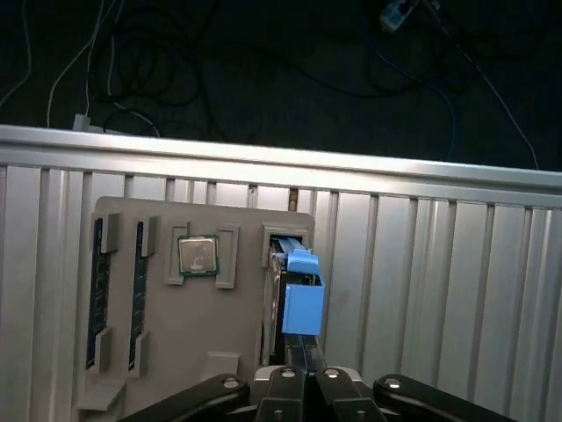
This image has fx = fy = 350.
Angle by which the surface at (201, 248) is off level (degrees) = 1
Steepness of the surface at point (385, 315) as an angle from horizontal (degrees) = 0
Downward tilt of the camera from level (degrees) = 87
